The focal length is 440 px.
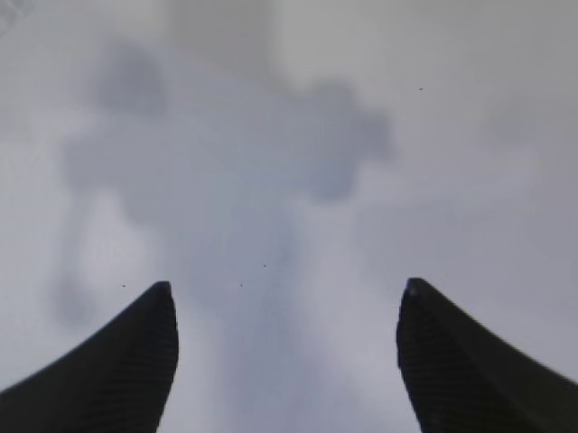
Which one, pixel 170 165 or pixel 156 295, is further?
pixel 170 165

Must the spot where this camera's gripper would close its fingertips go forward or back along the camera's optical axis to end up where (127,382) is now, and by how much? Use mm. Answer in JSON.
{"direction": "back", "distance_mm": 37}

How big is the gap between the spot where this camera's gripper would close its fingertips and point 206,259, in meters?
0.11

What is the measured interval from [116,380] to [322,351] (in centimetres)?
17.4

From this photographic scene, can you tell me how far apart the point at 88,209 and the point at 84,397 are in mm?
151

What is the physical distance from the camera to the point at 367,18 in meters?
0.23

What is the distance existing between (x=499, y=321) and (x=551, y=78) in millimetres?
145

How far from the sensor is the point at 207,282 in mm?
220

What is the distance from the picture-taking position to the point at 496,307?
0.26 metres

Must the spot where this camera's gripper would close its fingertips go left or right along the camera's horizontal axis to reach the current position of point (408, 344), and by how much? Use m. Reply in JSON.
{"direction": "right", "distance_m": 0.031}

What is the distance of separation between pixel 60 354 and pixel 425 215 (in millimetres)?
196

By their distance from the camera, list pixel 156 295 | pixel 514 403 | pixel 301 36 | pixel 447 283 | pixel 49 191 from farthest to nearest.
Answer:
pixel 447 283
pixel 301 36
pixel 49 191
pixel 156 295
pixel 514 403

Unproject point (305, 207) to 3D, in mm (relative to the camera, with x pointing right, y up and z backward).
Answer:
(8, -4, -229)

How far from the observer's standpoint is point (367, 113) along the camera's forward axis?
23.3cm

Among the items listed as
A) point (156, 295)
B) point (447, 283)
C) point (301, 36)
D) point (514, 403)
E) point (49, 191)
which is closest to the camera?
point (514, 403)

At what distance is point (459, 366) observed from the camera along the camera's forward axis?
0.279ft

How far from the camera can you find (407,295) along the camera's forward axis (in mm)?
111

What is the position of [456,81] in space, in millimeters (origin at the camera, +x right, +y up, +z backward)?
(90, 64, -244)

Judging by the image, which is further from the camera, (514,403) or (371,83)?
(371,83)

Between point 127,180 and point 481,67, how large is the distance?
0.20 metres

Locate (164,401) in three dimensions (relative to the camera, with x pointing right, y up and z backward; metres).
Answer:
(-0.030, -0.049, -0.108)

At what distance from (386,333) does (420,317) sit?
0.502 ft

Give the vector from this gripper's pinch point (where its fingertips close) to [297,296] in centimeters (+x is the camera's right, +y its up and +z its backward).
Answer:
(0.5, -2.5, -11.1)

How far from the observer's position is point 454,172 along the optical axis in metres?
0.25

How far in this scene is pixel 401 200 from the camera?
0.24 meters

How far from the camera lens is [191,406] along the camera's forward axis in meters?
0.22
